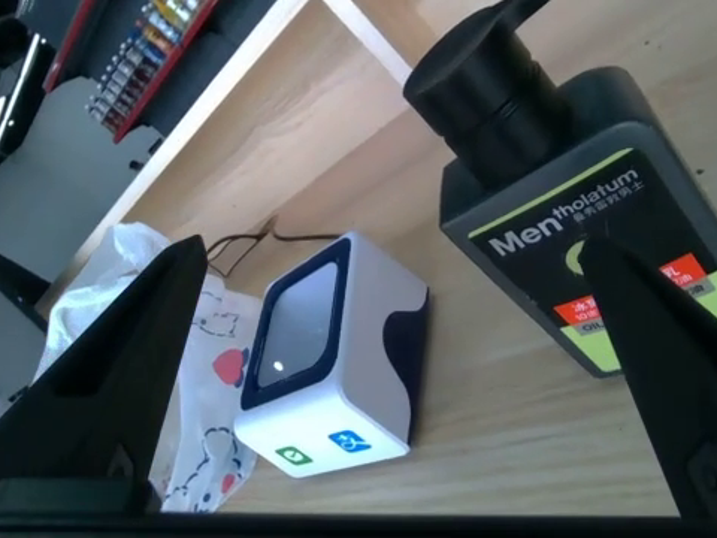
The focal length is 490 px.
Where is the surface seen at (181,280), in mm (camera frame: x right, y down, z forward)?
(-38, 2, 104)

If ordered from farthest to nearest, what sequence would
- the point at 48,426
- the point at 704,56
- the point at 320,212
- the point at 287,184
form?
the point at 287,184, the point at 320,212, the point at 704,56, the point at 48,426

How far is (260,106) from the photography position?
571 millimetres

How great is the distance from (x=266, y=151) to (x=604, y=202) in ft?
1.79

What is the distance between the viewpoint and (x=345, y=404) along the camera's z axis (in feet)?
0.72

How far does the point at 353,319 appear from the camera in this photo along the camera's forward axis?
0.24 metres

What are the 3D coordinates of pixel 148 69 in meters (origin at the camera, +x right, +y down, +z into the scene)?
(-0.921, -0.879, 2.132)

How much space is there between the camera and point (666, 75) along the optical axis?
0.881ft

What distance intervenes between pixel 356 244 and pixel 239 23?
2152 mm

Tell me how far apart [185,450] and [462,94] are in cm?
30.7

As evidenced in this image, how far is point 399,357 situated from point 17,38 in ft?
17.26

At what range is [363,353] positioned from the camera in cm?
23.7

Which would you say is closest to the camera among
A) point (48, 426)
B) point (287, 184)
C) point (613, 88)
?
point (48, 426)

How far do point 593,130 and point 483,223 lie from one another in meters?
0.04

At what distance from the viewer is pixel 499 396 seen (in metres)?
0.22

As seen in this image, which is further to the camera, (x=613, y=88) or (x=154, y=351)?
(x=613, y=88)

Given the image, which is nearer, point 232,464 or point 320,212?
point 232,464

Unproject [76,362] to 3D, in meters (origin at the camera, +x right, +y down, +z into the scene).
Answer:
(-0.046, 0.015, 0.079)

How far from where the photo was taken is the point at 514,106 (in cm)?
12.0

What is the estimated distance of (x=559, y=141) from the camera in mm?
124

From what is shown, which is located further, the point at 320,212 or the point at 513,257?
the point at 320,212

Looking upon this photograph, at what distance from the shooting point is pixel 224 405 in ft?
1.13

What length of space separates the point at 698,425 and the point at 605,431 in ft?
0.35
